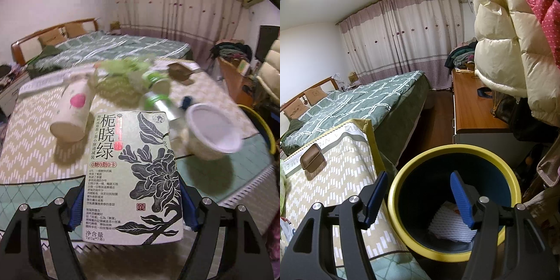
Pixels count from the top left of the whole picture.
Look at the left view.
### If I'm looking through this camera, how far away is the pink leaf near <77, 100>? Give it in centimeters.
Maybe 16.8 cm.

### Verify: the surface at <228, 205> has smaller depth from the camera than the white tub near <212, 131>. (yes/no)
Yes

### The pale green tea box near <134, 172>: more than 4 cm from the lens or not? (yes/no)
Yes

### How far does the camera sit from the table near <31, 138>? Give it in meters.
Roughly 0.193 m from the viewpoint.

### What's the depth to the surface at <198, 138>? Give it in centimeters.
Its depth is about 15.3 cm.

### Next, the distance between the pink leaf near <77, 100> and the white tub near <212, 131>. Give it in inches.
Straight line: 8.4 in.

